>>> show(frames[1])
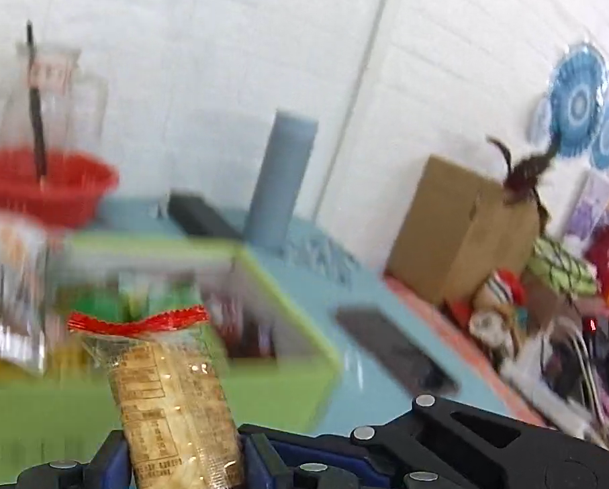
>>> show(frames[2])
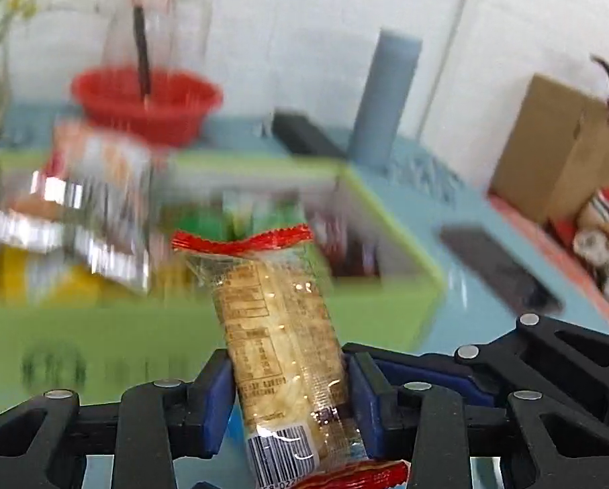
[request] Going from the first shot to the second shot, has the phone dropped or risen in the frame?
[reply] risen
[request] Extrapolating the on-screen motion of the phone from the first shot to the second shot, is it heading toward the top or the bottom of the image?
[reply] the top
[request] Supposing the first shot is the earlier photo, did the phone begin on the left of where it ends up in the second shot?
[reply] yes
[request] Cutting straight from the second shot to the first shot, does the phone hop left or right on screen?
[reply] left
